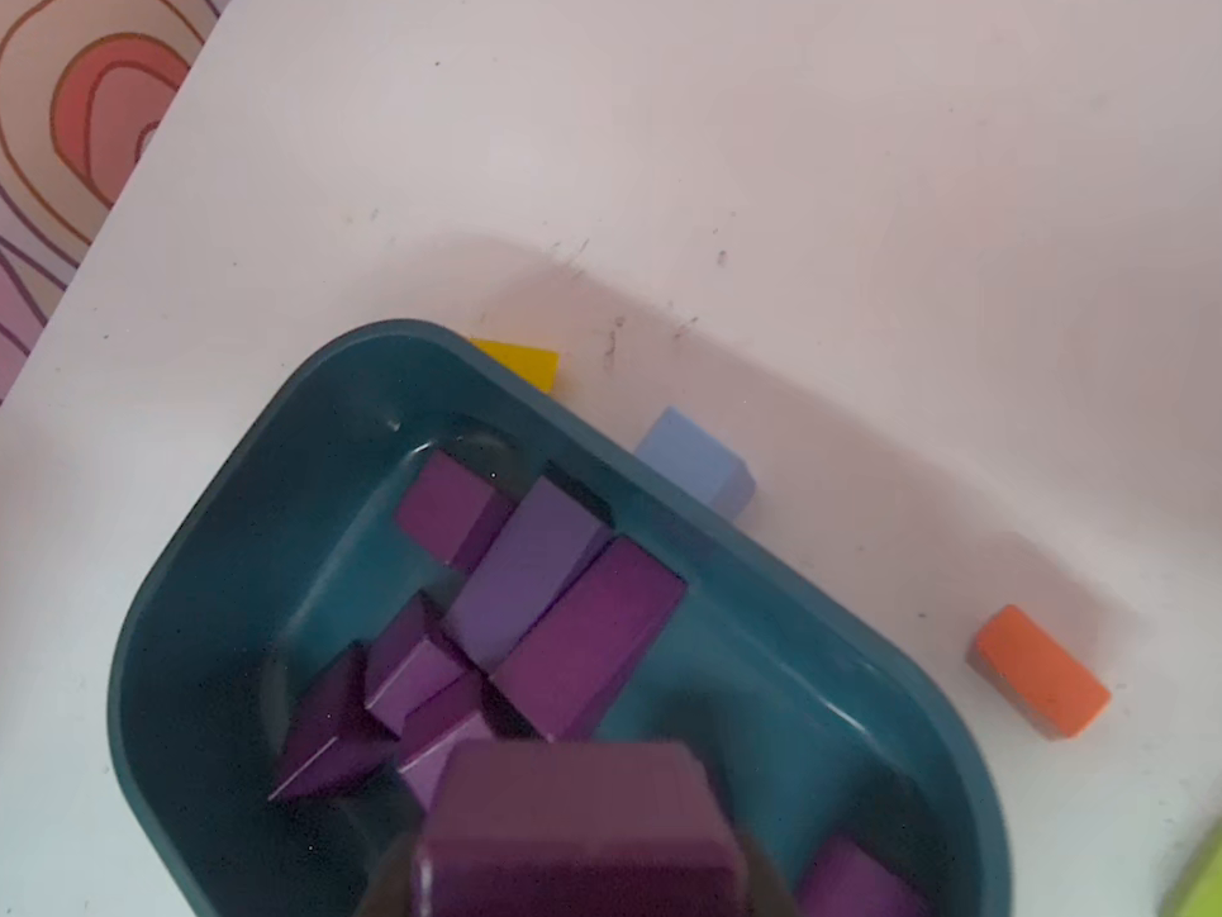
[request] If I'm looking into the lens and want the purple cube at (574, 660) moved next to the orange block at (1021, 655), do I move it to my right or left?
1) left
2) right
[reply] 1) left
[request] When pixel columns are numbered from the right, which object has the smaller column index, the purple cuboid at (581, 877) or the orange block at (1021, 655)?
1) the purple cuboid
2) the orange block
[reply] 2) the orange block
